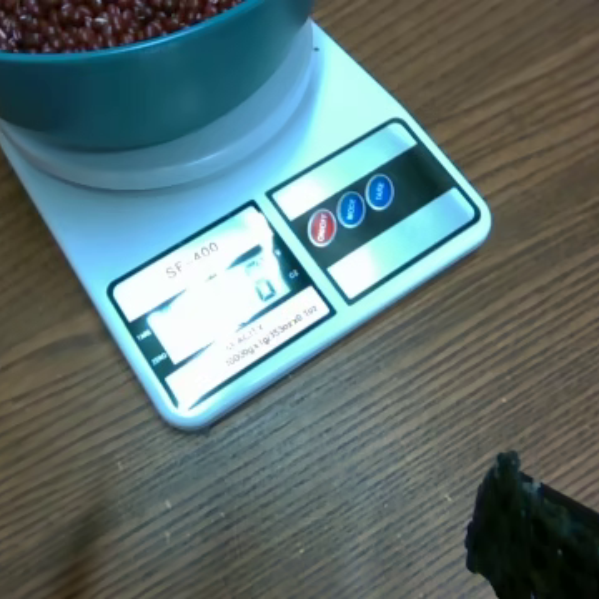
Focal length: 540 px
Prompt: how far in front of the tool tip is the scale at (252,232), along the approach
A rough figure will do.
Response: 13 cm.

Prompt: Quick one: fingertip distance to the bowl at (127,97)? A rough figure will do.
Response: 12 cm.

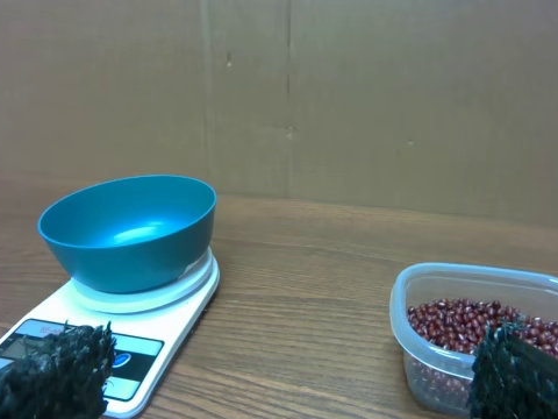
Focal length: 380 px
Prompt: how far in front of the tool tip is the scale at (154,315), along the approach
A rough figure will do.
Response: 20 cm.

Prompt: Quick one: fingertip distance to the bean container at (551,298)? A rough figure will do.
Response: 30 cm.

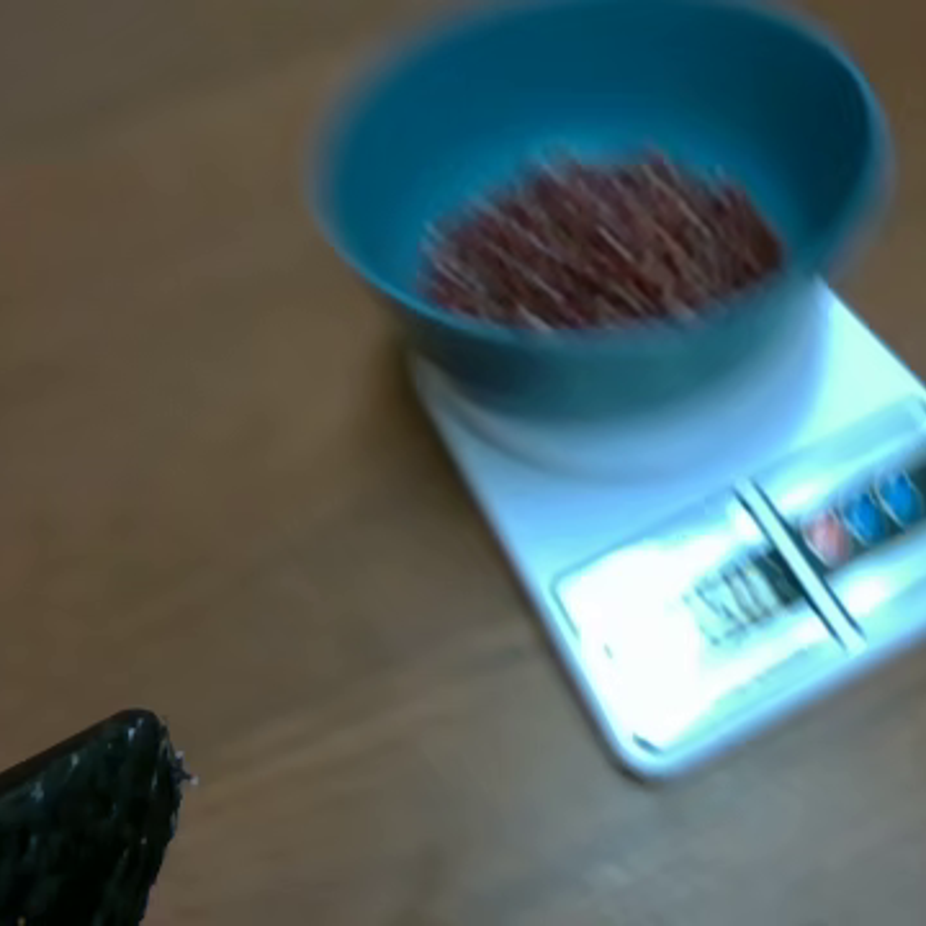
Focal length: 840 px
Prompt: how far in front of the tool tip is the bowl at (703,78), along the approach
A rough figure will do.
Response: 26 cm.

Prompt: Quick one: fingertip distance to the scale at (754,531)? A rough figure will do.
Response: 18 cm.

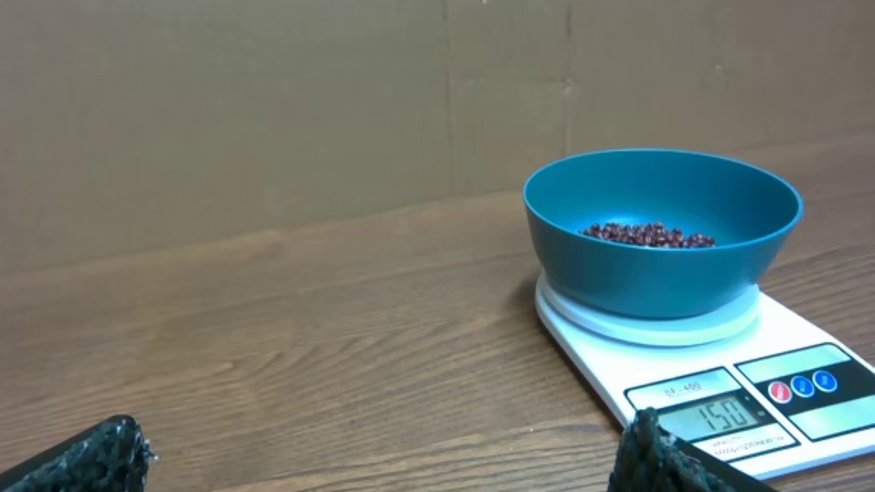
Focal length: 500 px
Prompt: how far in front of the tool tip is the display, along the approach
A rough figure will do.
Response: 14 cm.

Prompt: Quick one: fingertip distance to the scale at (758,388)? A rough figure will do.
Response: 29 cm.

